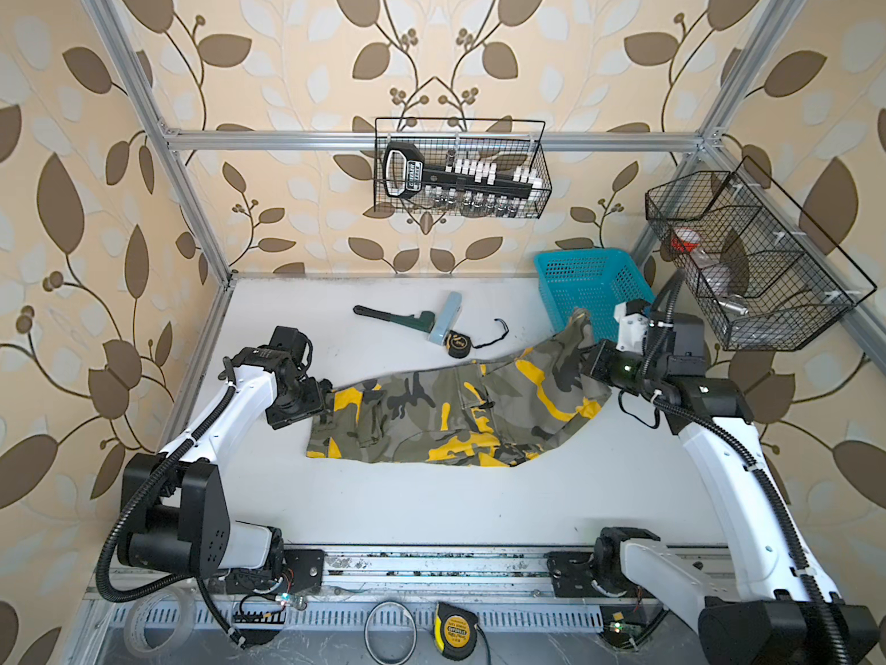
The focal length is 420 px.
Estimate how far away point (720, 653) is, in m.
0.424
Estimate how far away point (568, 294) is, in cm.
118.5
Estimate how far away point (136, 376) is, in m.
0.892
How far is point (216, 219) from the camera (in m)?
1.119
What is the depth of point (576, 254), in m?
1.166
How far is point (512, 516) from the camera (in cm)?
83.0
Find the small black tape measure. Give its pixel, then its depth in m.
(457, 345), 1.039 m
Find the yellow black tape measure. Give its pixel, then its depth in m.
(453, 630), 0.677 m
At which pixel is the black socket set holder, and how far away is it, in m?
(405, 174), 0.866 m
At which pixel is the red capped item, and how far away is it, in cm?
(686, 240), 82.1 cm
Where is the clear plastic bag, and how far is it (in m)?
(716, 278), 0.815 m
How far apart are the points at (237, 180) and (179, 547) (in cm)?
84.6
